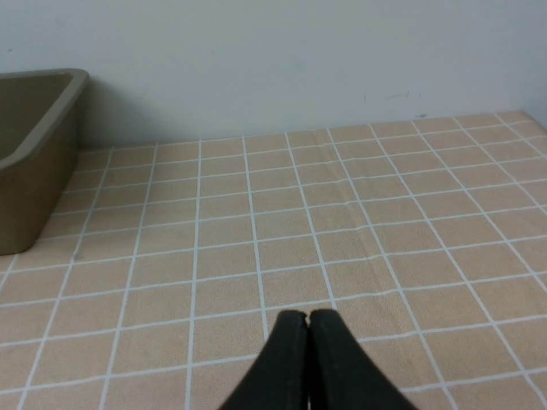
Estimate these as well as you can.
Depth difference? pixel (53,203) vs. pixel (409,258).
3.7 in
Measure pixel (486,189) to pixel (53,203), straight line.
15.2 in
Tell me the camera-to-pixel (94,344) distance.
13.2 in
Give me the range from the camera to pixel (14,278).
15.7 in
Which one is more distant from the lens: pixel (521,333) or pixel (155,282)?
Pixel (155,282)
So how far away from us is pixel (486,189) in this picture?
17.7 in
